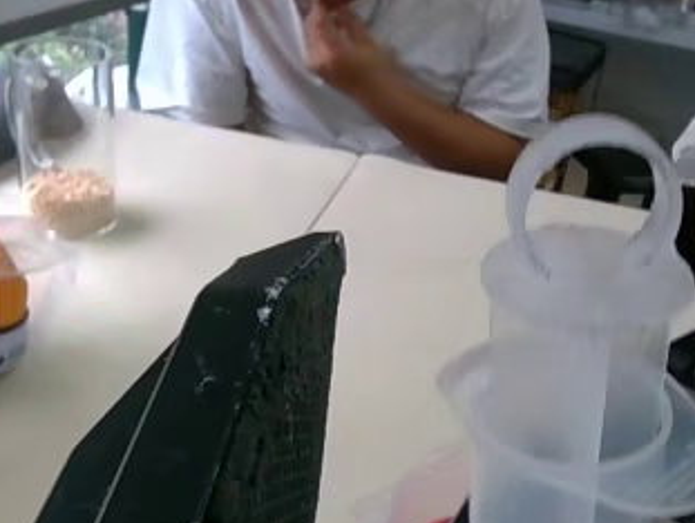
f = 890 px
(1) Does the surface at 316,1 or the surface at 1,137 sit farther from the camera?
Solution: The surface at 316,1
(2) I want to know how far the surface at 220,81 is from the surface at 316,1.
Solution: Roughly 18.1 centimeters
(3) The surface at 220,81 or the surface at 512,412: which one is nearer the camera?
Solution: The surface at 512,412
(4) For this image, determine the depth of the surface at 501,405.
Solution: Roughly 15.2 centimeters
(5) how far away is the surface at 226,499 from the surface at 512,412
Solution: Roughly 9.3 centimeters
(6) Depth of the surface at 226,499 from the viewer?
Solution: Roughly 6.6 centimeters
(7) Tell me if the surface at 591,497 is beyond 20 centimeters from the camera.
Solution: No
